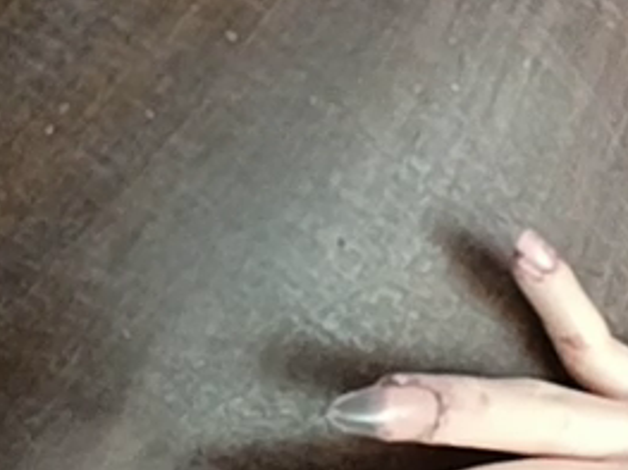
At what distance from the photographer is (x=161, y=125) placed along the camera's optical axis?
14.2 cm

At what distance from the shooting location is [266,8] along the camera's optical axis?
15.1 cm

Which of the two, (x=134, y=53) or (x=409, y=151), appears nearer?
(x=134, y=53)

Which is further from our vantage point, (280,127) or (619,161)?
(619,161)

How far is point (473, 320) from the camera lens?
177 mm

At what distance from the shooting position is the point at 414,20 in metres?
0.167

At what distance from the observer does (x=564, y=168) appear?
188 mm

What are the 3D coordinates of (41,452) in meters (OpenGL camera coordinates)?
(-0.048, -0.039, -0.134)

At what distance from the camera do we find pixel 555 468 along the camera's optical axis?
160mm

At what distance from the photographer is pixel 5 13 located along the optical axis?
128 millimetres

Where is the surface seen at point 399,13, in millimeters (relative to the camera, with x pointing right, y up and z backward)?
(18, 47, -165)

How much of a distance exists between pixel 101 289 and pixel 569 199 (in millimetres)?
113

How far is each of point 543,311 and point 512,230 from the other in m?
0.021

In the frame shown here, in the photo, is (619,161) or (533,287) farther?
(619,161)

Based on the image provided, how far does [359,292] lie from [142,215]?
0.156 ft

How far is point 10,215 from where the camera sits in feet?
0.427

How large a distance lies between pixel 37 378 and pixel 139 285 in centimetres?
2.5

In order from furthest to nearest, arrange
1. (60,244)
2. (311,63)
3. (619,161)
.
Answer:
(619,161)
(311,63)
(60,244)

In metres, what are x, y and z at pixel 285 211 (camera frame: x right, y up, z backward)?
(-0.005, 0.005, -0.154)

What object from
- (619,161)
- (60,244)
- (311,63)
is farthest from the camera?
(619,161)

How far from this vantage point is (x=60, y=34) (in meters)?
0.133

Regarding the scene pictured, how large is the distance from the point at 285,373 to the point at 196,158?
1.77 inches
